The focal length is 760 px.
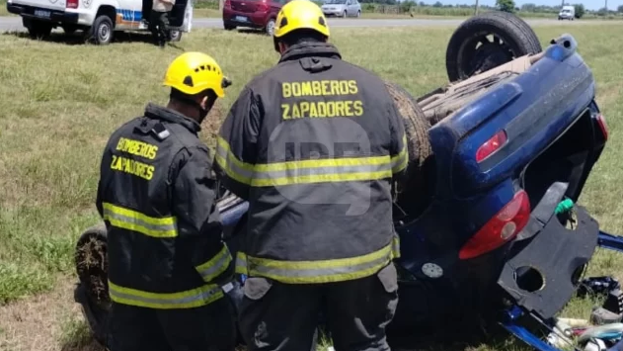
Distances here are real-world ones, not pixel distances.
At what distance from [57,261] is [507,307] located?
3105 mm

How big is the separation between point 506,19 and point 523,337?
2416mm

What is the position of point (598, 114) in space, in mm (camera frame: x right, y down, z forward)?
(1560, -332, 4089)

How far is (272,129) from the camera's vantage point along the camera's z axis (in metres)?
2.73

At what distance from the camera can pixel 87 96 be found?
10.4m

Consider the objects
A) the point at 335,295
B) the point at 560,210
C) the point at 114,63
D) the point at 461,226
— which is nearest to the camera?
the point at 335,295

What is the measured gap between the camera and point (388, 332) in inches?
156

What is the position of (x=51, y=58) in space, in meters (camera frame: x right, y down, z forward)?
(-4.12, -1.85, 12.06)

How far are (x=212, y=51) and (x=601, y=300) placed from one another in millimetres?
12319

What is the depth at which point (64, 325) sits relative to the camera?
4.35m

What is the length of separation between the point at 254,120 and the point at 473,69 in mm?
2981

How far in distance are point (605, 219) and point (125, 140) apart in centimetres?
458

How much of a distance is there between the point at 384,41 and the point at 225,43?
267 inches

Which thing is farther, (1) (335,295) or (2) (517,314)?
(2) (517,314)

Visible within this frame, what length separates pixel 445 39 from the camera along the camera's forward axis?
26408 mm

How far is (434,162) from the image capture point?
3369mm

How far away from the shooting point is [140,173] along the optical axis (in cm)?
307

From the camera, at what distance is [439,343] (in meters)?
4.04

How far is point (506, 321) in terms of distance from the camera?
3651 millimetres

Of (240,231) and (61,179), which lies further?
(61,179)

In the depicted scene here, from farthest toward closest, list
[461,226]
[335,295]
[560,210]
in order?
[560,210] > [461,226] > [335,295]

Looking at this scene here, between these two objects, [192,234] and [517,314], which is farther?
[517,314]

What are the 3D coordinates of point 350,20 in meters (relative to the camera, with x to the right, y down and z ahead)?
(1.95, -7.83, 38.18)
